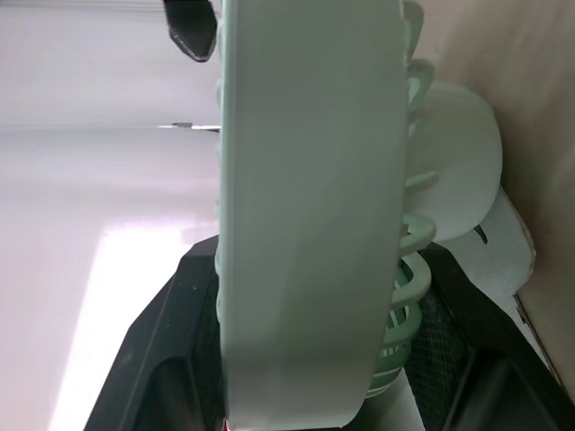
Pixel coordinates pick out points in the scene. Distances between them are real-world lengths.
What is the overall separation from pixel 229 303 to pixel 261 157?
0.023m

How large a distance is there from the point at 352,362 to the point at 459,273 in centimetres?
2.8

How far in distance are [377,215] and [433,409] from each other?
0.039 m

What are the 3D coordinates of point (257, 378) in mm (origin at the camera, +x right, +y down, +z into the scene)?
(-5, 27, 62)

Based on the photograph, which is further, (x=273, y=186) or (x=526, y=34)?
(x=526, y=34)

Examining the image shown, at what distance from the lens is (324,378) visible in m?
0.062

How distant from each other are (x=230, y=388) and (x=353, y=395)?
0.071 feet

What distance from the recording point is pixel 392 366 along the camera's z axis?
0.230 feet

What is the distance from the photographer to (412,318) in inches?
2.72

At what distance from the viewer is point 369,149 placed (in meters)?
0.057

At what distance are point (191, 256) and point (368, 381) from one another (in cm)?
4.0

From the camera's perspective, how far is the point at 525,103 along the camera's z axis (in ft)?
0.387

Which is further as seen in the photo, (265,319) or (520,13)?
(520,13)

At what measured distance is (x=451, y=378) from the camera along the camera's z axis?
0.199 feet

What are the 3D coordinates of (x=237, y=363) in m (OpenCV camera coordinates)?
(-0.008, 0.024, 0.060)

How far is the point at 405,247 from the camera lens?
0.067 meters

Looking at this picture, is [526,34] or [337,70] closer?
[337,70]

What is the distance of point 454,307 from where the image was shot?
0.207 feet

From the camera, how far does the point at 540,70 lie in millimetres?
114

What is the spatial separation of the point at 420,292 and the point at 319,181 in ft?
0.092

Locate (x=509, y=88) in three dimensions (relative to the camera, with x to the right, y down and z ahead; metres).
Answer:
(0.076, -0.044, 0.125)
